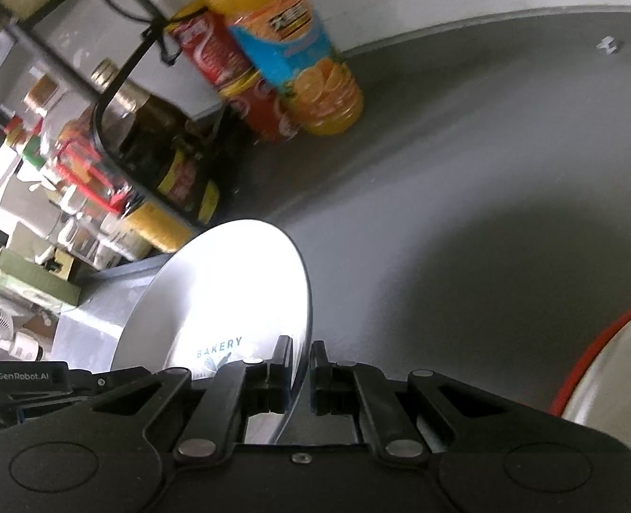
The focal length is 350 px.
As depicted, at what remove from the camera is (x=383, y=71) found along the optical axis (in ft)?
1.21

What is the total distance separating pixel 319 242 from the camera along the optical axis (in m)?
0.32

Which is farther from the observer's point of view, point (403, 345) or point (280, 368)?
point (403, 345)

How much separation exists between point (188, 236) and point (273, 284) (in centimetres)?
21.7

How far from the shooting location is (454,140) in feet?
0.99

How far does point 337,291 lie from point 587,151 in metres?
0.26

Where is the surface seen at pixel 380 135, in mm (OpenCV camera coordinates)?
(67, -123, 345)

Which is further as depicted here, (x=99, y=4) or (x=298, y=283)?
(x=99, y=4)

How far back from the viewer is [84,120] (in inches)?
10.13

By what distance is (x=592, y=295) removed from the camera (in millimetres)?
194

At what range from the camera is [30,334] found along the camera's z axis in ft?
3.61

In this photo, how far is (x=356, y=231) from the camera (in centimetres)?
30.7

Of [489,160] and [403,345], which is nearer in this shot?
[403,345]

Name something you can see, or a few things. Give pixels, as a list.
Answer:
- red-rimmed white dish [618,356]

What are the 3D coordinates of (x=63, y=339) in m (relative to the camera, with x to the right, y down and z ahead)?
(-0.423, 0.137, 0.477)

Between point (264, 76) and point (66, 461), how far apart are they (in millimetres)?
354

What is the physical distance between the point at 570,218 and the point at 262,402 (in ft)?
0.85

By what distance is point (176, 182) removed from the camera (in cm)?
32.0
